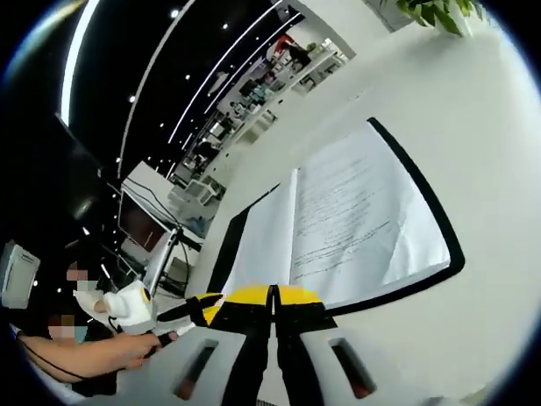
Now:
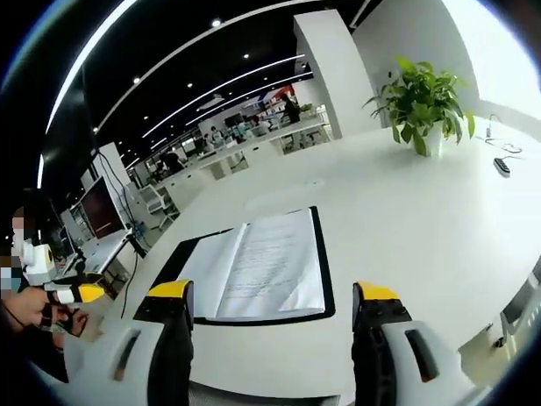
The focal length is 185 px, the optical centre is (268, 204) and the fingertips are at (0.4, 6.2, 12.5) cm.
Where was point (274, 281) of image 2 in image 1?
[361, 232]
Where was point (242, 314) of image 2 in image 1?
[326, 298]
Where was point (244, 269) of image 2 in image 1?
[310, 228]
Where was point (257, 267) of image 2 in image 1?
[328, 219]
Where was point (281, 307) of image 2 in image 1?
[386, 275]
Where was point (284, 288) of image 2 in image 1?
[380, 240]
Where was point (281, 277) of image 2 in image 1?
[369, 223]
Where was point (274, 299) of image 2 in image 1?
[369, 262]
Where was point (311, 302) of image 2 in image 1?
[432, 255]
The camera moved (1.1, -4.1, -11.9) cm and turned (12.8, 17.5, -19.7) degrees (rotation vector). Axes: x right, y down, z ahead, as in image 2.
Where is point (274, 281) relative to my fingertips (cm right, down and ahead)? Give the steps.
Match in image 1: (361, 232)
Lens distortion: too large to triangulate
Depth ≈ 30.7 cm
Right of the camera ≈ 1.1 cm
Down from the camera ≈ 13.4 cm
Offset = (right, down, depth) - fingertips = (1.1, 13.4, 30.7) - (0.4, 6.2, 12.5) = (0.7, 7.2, 18.2) cm
Between the fingers? no
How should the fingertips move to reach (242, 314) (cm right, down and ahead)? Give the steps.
Match in image 1: (326, 298)
Lens distortion: too large to triangulate
Depth ≈ 26.3 cm
Right of the camera ≈ -4.3 cm
Down from the camera ≈ 17.9 cm
Offset = (right, down, depth) - fingertips = (-4.3, 17.9, 26.3) - (0.4, 6.2, 12.5) = (-4.7, 11.7, 13.8) cm
Between the fingers? no
